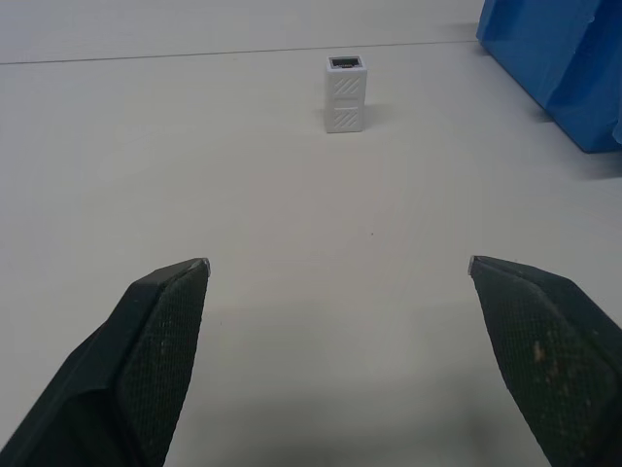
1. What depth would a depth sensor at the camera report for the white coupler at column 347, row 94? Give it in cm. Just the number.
19.6
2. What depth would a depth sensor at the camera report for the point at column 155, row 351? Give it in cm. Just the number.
6.8
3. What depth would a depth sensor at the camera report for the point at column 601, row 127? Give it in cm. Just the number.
18.8
